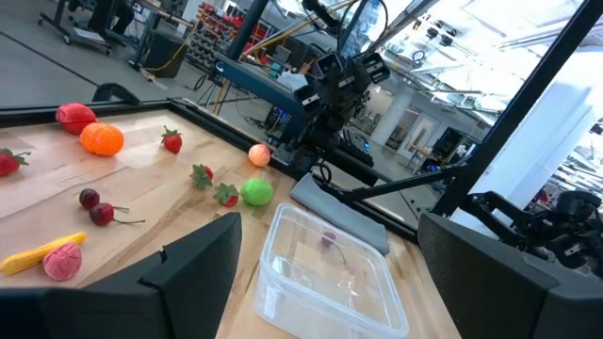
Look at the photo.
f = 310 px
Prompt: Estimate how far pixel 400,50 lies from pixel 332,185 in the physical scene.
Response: 459 centimetres

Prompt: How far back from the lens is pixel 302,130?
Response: 78 centimetres

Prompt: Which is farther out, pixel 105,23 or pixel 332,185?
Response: Pixel 105,23

